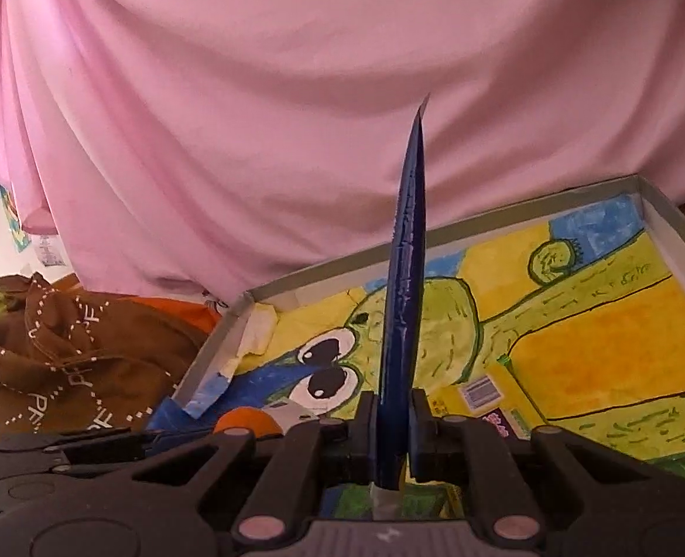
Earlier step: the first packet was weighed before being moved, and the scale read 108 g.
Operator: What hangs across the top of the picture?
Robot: A pink cloth
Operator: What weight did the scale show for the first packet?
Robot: 108 g
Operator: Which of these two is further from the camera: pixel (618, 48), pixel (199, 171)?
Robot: pixel (199, 171)
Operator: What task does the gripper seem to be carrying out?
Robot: Moving a thin dark blue packet
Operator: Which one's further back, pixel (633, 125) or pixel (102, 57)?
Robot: pixel (102, 57)
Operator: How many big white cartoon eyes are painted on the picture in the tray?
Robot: Two
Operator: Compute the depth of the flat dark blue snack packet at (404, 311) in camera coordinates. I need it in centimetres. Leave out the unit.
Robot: 12.9
